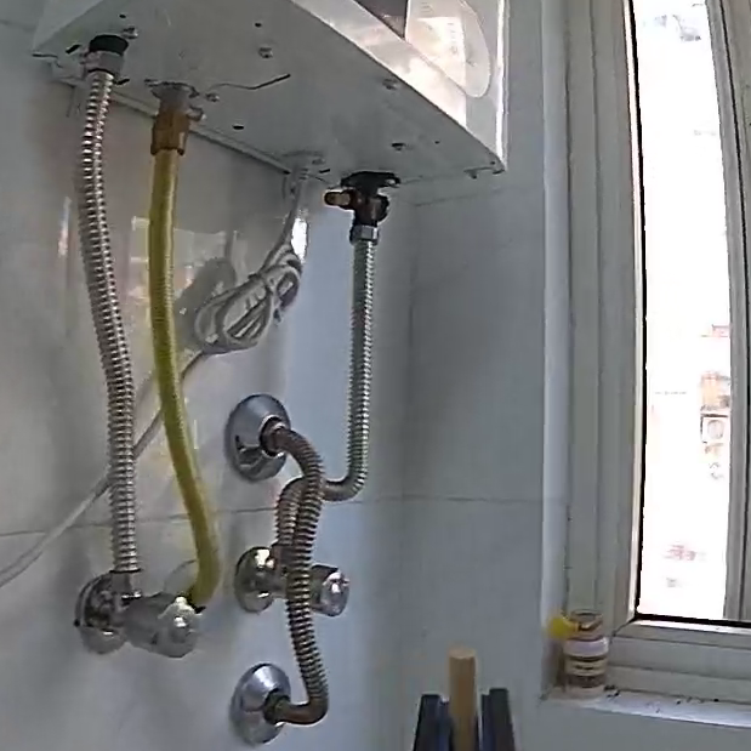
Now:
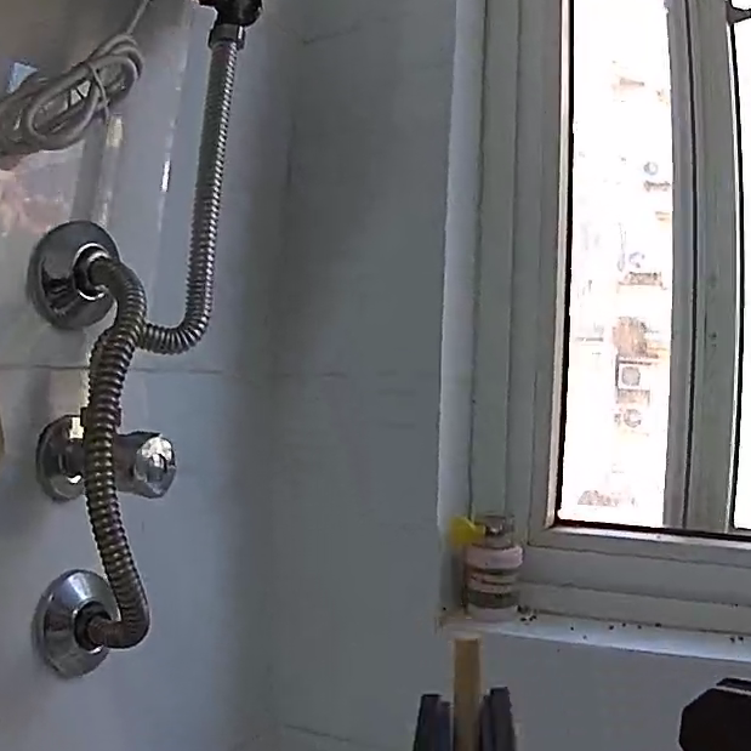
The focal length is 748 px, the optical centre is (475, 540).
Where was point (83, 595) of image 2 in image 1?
[268, 683]
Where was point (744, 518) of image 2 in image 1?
out of view
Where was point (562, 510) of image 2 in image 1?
[641, 606]
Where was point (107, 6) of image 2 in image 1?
[265, 210]
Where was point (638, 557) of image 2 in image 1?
[702, 644]
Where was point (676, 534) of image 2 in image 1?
[733, 625]
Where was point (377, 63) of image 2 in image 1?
[480, 229]
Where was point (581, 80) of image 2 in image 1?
[651, 232]
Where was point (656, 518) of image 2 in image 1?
[718, 612]
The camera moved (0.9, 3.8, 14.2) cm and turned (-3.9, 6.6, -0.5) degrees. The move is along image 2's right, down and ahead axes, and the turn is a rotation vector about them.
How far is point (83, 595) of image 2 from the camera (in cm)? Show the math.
Same point in image 1: (268, 683)
Lens distortion: too large to triangulate
Depth ≈ 39.8 cm
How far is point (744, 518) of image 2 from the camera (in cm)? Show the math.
Same point in image 1: out of view, so can't triangulate
Depth ≈ 60.6 cm
